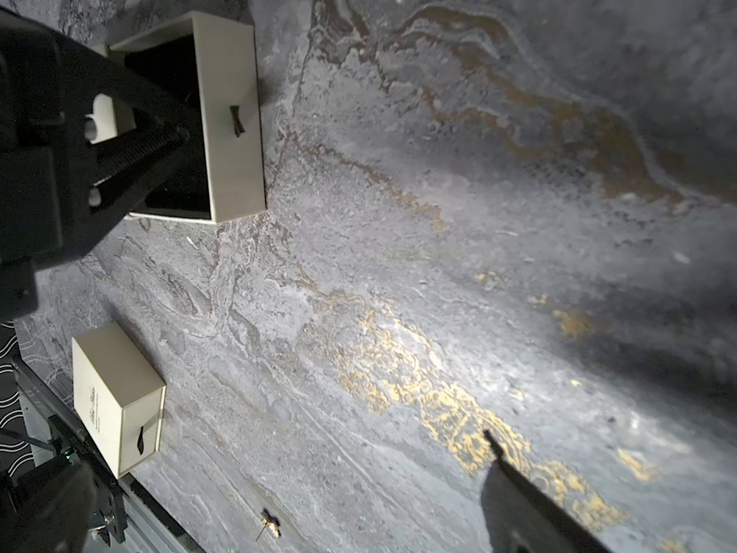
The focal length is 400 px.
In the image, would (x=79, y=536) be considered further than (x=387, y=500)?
No

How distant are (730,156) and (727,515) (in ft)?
0.27

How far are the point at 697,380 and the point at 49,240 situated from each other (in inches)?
7.15

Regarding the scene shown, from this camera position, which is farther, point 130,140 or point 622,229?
point 130,140

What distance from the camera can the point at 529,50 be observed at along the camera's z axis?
0.12 meters

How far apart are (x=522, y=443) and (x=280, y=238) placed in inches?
4.66

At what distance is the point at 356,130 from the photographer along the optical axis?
0.15 metres

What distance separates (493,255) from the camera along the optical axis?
0.438 ft

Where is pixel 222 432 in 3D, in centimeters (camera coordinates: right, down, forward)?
(-9.6, 9.5, 24.8)

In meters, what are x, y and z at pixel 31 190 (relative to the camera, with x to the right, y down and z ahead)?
(-0.097, -0.023, 0.097)

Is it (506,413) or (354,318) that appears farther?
(354,318)

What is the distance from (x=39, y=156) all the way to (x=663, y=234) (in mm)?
167

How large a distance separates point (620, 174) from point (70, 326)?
460 mm

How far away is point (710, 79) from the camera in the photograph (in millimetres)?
101

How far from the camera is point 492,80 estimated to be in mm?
121

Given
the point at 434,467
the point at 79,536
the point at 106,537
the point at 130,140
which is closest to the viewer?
the point at 79,536

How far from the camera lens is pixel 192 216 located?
0.535 ft

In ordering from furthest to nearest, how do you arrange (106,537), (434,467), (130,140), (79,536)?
(106,537) → (434,467) → (130,140) → (79,536)

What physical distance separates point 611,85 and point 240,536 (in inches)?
11.80

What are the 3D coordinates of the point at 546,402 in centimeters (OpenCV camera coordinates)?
(5.3, 3.6, 13.7)

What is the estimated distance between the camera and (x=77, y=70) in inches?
4.20

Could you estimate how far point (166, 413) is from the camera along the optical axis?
28.7 centimetres

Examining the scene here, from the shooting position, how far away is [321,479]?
0.20m
